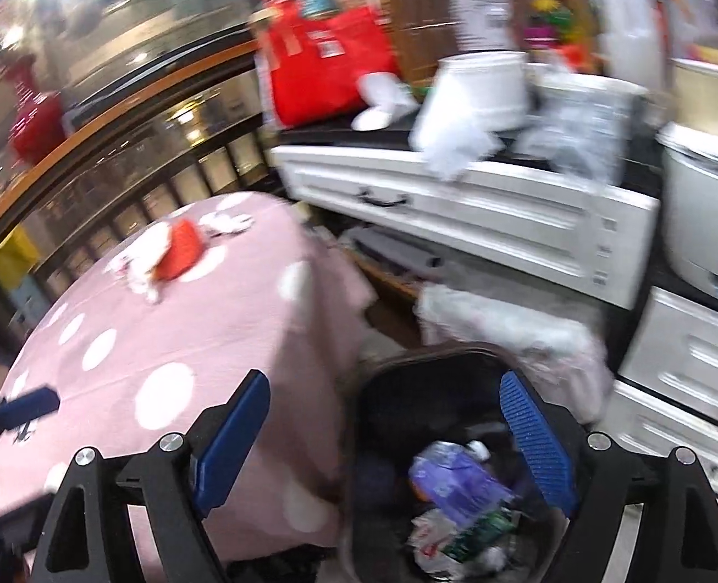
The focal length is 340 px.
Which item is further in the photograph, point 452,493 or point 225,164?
point 225,164

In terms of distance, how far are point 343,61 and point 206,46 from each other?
15.75 inches

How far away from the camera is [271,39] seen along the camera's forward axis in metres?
0.568

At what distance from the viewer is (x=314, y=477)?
0.951 ft

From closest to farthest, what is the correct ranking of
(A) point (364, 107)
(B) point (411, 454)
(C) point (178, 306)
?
(C) point (178, 306)
(B) point (411, 454)
(A) point (364, 107)

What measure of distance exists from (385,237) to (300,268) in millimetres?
533

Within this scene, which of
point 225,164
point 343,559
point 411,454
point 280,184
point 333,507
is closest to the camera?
point 343,559

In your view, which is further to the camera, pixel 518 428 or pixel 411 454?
pixel 411 454

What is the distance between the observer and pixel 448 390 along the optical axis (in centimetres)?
43.9

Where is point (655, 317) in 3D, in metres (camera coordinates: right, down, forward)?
(0.339, 0.033, 0.278)

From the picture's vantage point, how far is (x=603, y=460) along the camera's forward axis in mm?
58

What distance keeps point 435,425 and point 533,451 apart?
464 millimetres

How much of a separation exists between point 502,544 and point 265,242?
0.511 m

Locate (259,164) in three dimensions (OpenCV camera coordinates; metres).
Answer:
(-0.440, -0.549, 1.362)

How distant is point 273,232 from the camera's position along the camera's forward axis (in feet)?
1.269

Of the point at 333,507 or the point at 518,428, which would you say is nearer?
the point at 518,428

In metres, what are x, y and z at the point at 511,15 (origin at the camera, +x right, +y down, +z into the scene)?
(0.227, -0.433, 0.354)

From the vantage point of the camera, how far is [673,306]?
251 millimetres

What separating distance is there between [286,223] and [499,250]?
274mm

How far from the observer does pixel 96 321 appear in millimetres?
395

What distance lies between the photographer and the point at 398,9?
0.531 metres

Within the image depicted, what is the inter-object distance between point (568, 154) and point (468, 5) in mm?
402

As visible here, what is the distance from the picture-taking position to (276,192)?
1406mm
